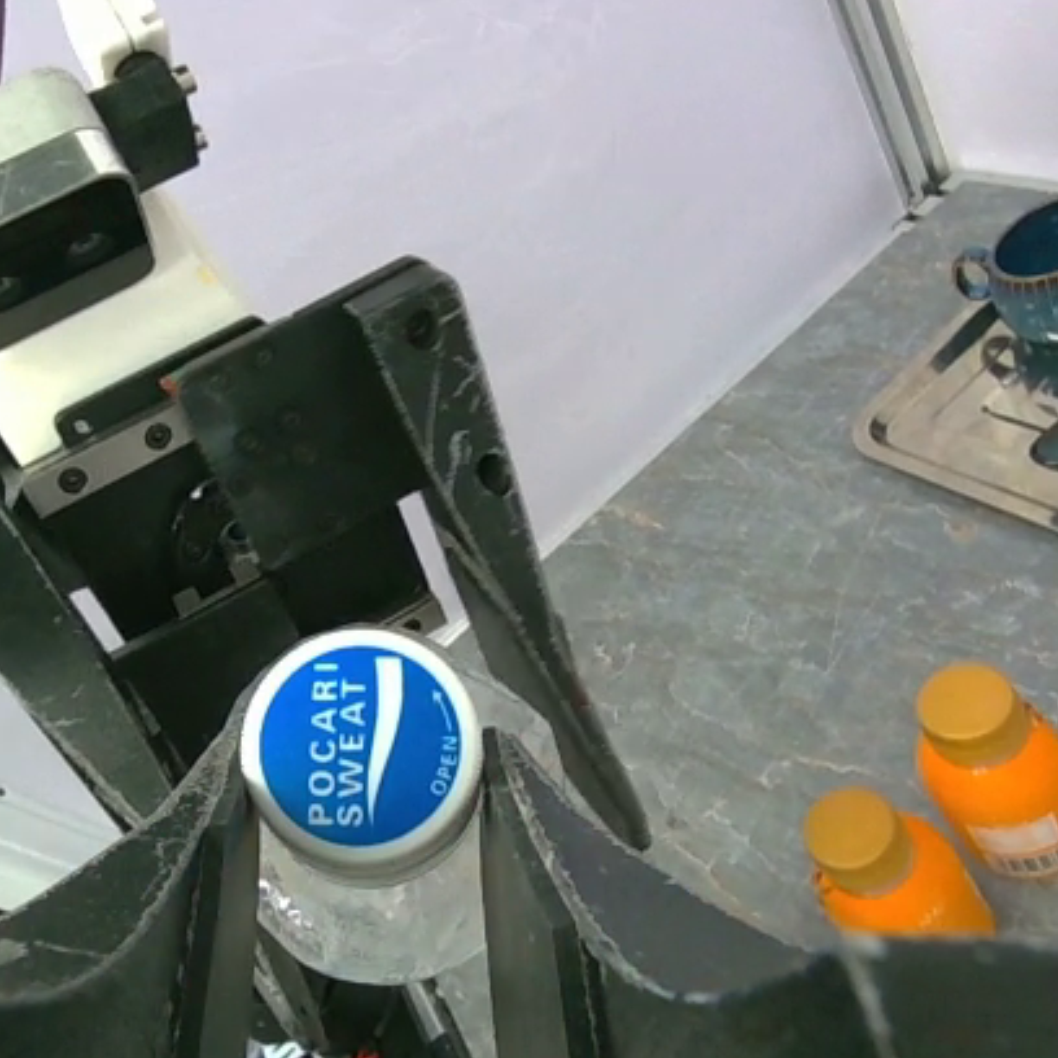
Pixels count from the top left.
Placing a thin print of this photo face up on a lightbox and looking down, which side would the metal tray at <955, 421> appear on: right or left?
right
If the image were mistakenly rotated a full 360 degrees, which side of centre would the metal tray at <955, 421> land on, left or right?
right
